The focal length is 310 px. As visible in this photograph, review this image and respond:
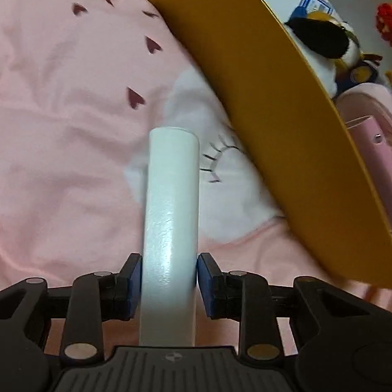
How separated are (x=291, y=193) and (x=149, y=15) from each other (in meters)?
0.17

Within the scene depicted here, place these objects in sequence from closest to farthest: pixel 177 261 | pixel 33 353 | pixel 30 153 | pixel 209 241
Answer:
pixel 33 353 → pixel 177 261 → pixel 30 153 → pixel 209 241

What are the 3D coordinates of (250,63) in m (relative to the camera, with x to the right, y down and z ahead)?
(0.035, -0.082, 0.180)

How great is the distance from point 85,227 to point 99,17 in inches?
5.84

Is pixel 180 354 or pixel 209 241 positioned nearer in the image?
pixel 180 354

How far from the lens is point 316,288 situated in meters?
0.09

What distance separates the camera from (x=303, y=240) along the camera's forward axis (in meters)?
0.25

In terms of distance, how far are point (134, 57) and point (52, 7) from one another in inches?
3.24

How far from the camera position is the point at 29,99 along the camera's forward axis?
177mm

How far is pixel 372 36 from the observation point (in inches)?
10.70

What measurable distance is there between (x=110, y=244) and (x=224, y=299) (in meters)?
0.10

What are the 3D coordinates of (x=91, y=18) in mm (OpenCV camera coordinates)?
(-74, -127, 189)

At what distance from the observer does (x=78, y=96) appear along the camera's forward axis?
0.609 ft

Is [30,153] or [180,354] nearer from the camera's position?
[180,354]

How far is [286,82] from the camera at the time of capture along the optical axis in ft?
0.54

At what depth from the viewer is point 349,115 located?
226 mm

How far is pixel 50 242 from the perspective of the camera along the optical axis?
0.17 metres

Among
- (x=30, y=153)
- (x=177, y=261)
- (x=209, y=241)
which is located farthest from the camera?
(x=209, y=241)

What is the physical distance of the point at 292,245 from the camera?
0.801 ft

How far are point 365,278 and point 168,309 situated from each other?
0.496 feet

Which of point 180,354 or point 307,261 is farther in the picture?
point 307,261

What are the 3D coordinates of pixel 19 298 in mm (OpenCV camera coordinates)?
(-53, 32, 80)

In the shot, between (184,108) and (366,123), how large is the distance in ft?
0.44
